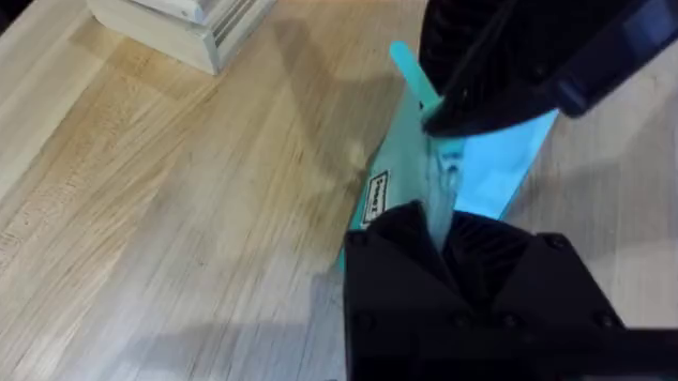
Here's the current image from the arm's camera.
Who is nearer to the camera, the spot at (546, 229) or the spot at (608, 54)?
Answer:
the spot at (608, 54)
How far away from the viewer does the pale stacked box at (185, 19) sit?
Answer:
about 27.6cm
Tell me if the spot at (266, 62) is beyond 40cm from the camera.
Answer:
nope
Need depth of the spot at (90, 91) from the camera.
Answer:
about 29.9cm
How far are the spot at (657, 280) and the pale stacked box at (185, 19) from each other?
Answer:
about 38.2cm
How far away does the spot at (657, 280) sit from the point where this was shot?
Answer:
about 27.9cm
